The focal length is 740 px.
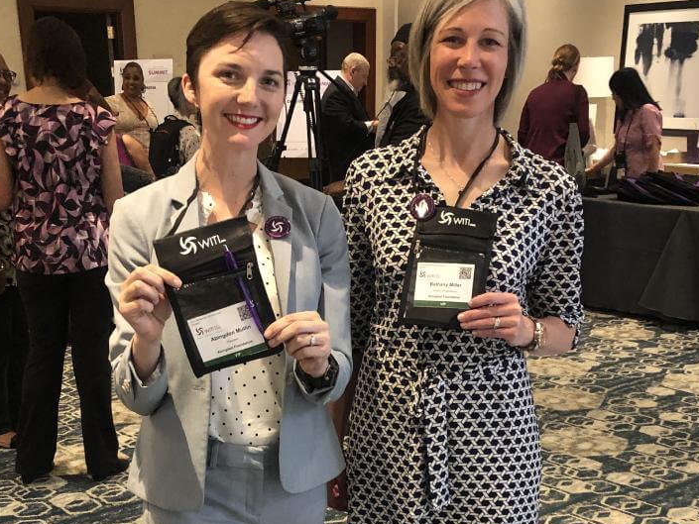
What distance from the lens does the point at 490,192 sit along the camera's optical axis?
4.27ft

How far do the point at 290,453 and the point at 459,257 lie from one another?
16.0 inches

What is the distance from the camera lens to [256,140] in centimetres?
115

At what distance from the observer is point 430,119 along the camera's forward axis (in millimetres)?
1436

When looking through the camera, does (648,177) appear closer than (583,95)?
Yes

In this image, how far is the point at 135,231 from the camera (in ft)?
3.68

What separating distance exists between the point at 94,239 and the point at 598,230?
344cm

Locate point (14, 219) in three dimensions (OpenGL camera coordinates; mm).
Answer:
(-1180, 150, -2614)

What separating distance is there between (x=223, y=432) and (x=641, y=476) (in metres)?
2.25

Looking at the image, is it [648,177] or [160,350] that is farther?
[648,177]

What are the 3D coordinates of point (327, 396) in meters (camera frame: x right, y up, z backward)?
(-0.03, -0.21, -1.15)

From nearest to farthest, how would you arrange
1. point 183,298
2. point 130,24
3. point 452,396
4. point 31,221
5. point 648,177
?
point 183,298 < point 452,396 < point 31,221 < point 648,177 < point 130,24

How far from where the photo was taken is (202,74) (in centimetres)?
112

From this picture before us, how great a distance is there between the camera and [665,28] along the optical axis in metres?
6.53

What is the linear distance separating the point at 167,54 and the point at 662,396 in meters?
6.50

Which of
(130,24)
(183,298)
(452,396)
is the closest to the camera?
(183,298)

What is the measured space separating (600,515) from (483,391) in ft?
5.25

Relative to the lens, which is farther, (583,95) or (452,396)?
(583,95)

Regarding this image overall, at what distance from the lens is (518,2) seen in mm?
1286

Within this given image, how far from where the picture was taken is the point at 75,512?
2630mm

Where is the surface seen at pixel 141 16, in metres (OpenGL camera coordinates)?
(-2.25, 2.65, -7.97)

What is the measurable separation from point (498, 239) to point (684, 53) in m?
6.14

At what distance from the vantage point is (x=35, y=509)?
265 centimetres
